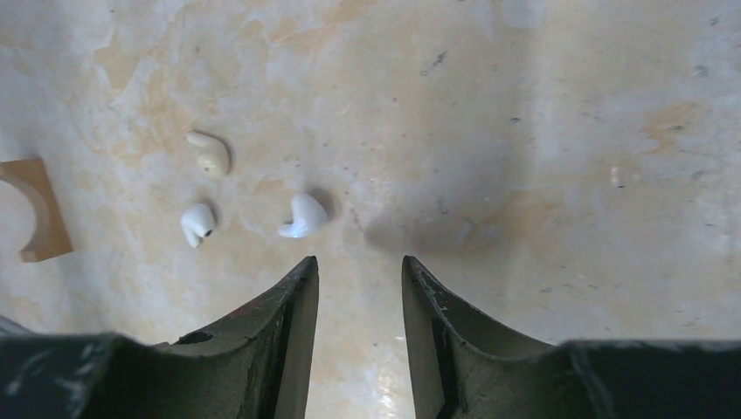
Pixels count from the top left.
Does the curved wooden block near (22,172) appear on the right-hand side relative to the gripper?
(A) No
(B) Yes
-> (A) No
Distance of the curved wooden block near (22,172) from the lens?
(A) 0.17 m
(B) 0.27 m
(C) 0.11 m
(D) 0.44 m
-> (B) 0.27 m
